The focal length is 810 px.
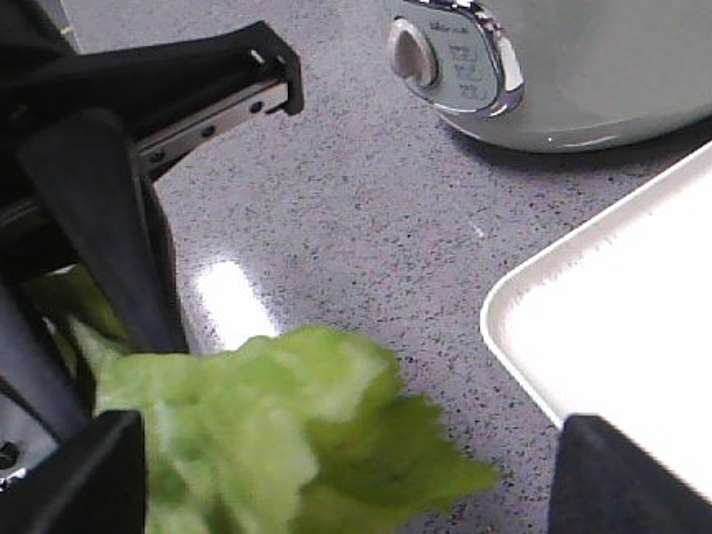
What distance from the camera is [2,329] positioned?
0.525ft

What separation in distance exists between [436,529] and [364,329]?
127 millimetres

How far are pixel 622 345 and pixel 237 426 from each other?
0.287 metres

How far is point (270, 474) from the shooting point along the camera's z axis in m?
0.107

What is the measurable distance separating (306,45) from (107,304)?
1.840 ft

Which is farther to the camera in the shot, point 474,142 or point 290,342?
point 474,142

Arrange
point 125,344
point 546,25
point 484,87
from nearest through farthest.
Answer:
point 125,344 → point 546,25 → point 484,87

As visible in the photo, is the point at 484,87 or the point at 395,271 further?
the point at 395,271

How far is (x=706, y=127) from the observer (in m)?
0.438

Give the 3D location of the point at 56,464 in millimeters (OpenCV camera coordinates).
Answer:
(-35, 23, 97)

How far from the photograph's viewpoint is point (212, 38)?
213mm

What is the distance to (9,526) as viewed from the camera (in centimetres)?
8.3

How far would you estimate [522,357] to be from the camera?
382 millimetres

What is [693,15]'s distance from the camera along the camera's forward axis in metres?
0.370

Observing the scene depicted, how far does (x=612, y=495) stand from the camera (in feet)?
0.319

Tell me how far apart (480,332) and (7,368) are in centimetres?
28.2

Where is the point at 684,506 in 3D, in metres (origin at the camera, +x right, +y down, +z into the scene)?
(0.036, 0.027, 0.091)

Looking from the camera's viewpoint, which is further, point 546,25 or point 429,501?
point 546,25

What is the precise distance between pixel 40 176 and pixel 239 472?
0.093 m

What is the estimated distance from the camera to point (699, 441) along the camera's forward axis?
323 millimetres

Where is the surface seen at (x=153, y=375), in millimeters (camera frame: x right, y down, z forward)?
(-36, 19, 146)

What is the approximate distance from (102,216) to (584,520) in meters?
0.115

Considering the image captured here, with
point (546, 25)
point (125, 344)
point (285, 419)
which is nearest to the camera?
point (285, 419)
